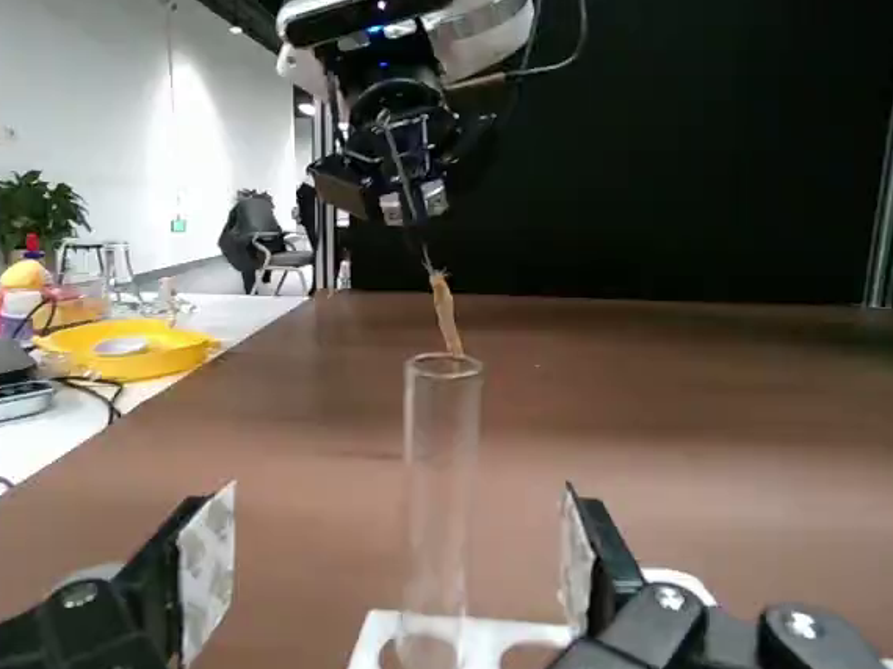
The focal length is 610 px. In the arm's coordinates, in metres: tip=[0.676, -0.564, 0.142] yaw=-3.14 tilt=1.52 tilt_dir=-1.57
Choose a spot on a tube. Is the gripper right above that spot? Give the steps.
Tube: pixel (442, 473)
Going straight down, the gripper lands at: (398, 524)
Gap right in the picture ≈ 0.011 m
Gap up in the picture ≈ -0.006 m (measured in the arm's xy plane; from this camera angle, the point appears above the landing spot)
Picture right, in the arm's axes = (cos(yaw), sin(yaw)) = (cos(-3.14), sin(-3.14)) = (-1.000, -0.002)
Picture up, in the arm's axes = (-sin(yaw), cos(yaw)) = (0.002, -1.000)
Move = gap right × picture right + gap up × picture up = 0.011 × (-1.000, -0.002) + (-0.006) × (0.002, -1.000) = (-0.011, 0.006) m
Target = tip + move = (0.676, -0.564) + (-0.011, 0.006) = (0.665, -0.558) m
Distance to move = √((-0.011)² + 0.006²) = 0.013 m
Lined up (within 0.02 m)? 0.013 < 0.02, so yes
